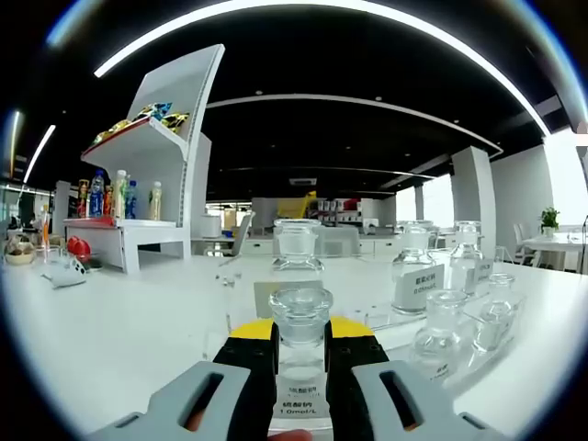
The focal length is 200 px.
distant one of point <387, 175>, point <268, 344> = Point <387, 175>
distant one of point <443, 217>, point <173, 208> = Point <443, 217>
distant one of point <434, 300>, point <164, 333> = Point <164, 333>
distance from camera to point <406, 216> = 469.3 cm
